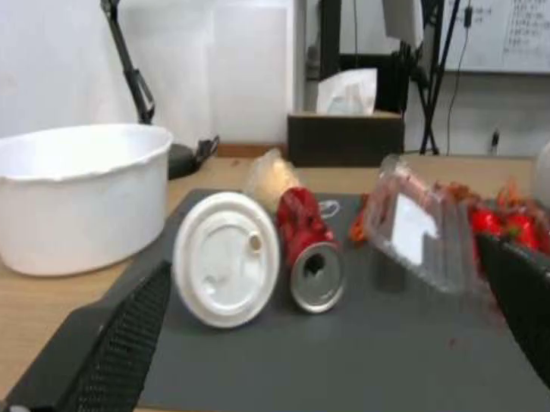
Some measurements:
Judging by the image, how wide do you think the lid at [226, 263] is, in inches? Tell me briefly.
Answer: I'd put it at 3.5 inches.
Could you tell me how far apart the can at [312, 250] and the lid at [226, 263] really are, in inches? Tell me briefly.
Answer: It's about 3.0 inches.
